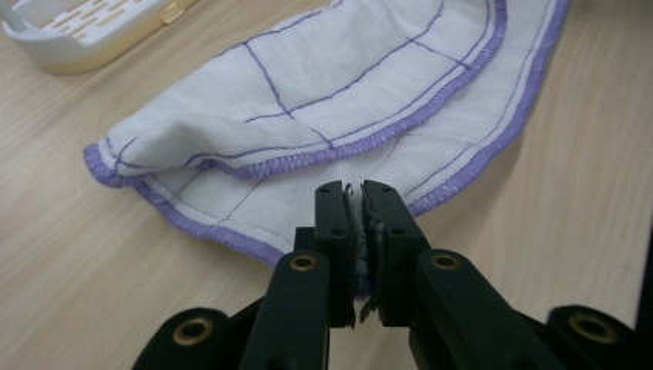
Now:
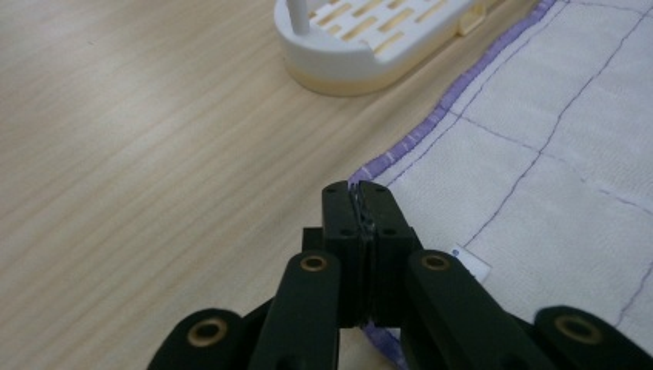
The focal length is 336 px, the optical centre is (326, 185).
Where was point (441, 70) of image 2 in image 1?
[148, 48]
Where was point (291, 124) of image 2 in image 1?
[31, 97]
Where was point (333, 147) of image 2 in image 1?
[59, 107]
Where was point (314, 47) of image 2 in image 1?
[25, 37]
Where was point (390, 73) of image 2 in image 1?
[100, 53]
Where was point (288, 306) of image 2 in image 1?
on the gripper
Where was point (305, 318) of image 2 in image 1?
on the gripper
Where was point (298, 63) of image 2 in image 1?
[27, 53]
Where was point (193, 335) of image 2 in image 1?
on the gripper
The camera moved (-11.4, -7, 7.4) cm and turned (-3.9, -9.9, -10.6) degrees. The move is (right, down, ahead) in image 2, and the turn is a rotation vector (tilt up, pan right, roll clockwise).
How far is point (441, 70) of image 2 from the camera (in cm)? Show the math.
In image 1: (148, 48)
Lens distortion: small
Without the rotation = (148, 48) rotated by (3.9, 9.9, 10.6) degrees = (241, 6)
Shift in x = 241 - 441 = -200 px
Pixels from centre = 241 - 326 = -85 px
Depth = (focal length × move right - pixels from centre × move ahead) / shift = (336 × (-11.4) - (-85) × 7.4) / (-200) = (-3830.4 - (-629)) / (-200) = -3201.4 / (-200) = 16.0 cm
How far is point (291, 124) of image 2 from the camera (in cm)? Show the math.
In image 1: (31, 97)
Lens distortion: small
Without the rotation = (31, 97) rotated by (3.9, 9.9, 10.6) degrees = (136, 41)
Shift in x = 136 - 291 = -155 px
Pixels from centre = 136 - 326 = -190 px
Depth = (focal length × move right - pixels from centre × move ahead) / shift = (336 × (-11.4) - (-190) × 7.4) / (-155) = (-3830.4 - (-1406)) / (-155) = -2424.4 / (-155) = 15.6 cm
